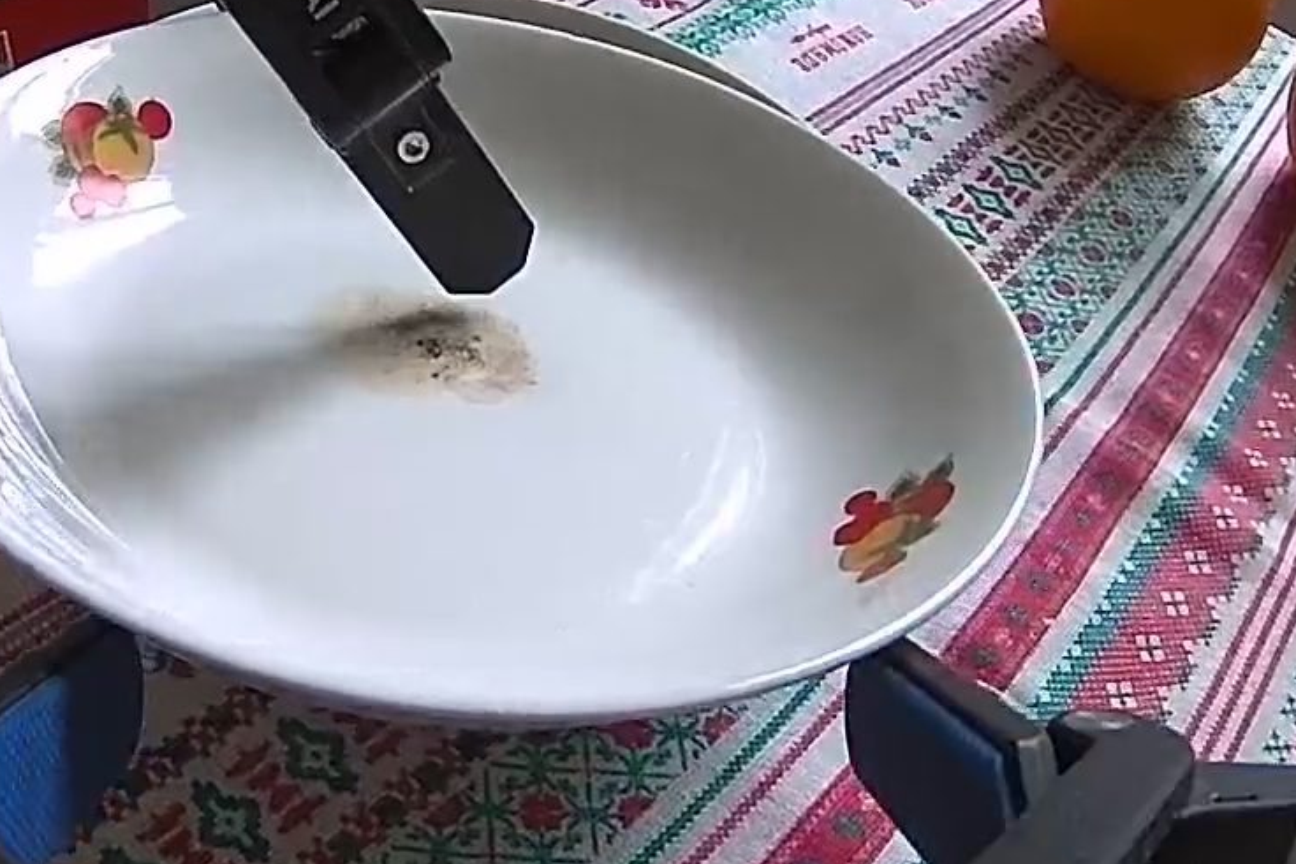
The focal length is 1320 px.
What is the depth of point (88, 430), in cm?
16.7
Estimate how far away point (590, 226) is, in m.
0.219
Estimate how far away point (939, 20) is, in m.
0.402
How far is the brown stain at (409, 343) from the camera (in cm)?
19.2
